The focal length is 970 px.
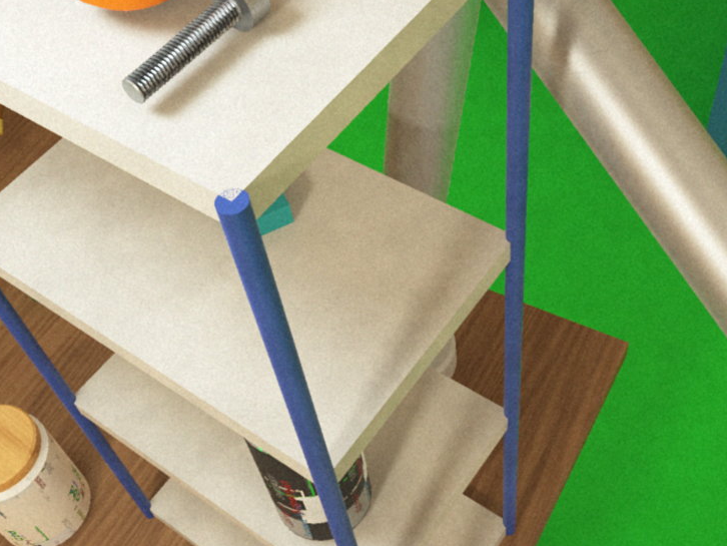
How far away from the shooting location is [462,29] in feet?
1.828

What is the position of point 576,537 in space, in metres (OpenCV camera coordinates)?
(0.350, 0.434, 1.593)

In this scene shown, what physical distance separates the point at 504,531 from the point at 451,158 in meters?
0.339

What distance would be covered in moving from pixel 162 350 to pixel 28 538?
1.441 ft

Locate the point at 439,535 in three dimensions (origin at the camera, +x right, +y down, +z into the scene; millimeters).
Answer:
(64, 223, 823)

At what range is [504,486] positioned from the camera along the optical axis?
0.759 metres

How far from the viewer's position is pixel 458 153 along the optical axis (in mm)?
2134

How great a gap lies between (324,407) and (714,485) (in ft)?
4.381

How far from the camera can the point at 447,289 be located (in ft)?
1.635

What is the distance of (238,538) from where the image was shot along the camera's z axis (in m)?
0.841

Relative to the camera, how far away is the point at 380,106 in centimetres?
225.1

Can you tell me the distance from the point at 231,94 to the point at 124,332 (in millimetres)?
224

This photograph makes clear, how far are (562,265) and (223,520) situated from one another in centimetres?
121.1

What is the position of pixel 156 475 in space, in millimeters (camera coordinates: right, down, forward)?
(-193, 189, 904)

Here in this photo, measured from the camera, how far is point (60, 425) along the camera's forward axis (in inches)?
37.32

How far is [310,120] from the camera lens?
305 mm

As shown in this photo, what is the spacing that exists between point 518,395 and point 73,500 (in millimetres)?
434

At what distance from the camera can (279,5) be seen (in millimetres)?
341
